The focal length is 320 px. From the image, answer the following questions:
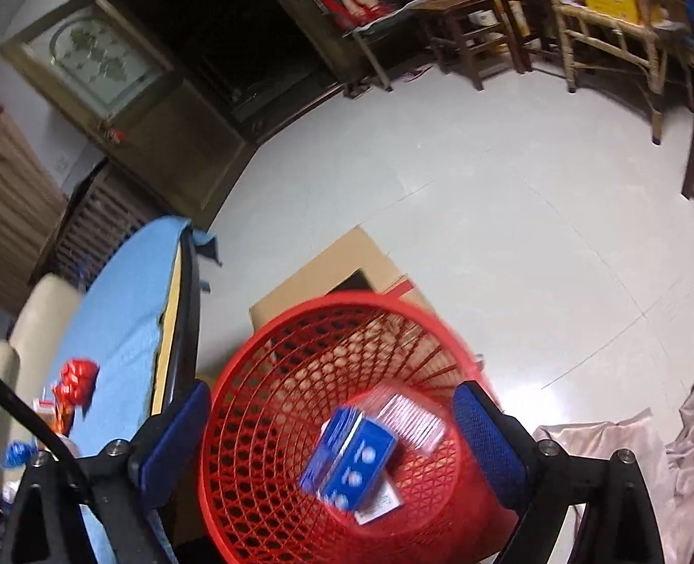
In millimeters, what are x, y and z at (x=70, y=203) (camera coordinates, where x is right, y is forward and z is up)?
(-1876, 1470, 566)

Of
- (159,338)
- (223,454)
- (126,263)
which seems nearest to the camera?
(223,454)

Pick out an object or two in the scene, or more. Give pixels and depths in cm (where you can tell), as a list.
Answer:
- pale wrapper (408,416): 28.9 cm
- pale cloth (656,467)
- blue box (354,463): 24.4 cm
- cardboard box (324,268): 46.2 cm

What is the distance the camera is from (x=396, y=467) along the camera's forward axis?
26.9 cm

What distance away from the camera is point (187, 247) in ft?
1.200

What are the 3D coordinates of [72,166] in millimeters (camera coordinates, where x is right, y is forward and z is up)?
(-2397, 1828, 1060)

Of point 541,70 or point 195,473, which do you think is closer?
point 195,473

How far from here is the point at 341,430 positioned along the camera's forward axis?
268mm

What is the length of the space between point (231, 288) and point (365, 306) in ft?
4.314

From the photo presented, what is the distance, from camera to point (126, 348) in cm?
30.9

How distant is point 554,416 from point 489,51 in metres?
1.926

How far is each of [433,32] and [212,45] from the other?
2.508 m

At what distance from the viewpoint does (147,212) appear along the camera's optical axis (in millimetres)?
1855

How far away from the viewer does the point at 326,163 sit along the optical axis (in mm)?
1611

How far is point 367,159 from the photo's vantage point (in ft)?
4.692

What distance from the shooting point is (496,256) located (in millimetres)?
835

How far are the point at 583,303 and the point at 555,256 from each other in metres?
0.161
